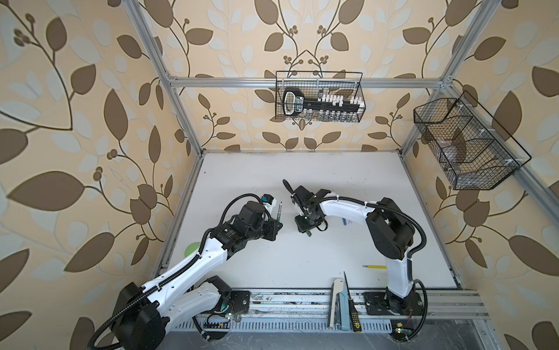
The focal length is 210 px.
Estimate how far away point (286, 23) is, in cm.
77.7
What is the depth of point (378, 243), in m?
0.52
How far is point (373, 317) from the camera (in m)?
0.72
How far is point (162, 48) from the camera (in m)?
0.85
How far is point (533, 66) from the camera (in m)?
0.60
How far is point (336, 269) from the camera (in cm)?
82.2
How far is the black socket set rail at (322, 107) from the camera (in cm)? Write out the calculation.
Edge pixels: (320, 121), (325, 93)
Real size ≈ 11.2 cm
Size in pixels = √((325 − 320)² + (121 − 93)²) = 28 px
Depth = focal length × real size ÷ size in pixels = 210 × 11.2 ÷ 28 = 84.0 cm
